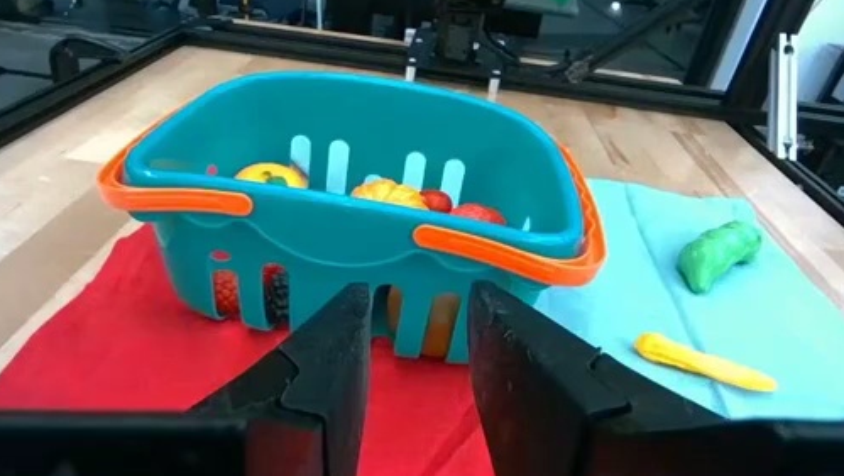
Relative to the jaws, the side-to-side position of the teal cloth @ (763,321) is 241 mm right.
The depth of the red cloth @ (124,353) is 273 mm.
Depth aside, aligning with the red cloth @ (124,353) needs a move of 135 mm left and 103 mm down.
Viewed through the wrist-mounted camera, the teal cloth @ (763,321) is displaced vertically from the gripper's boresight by 128 mm down.
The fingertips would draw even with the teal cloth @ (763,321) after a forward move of 209 mm.
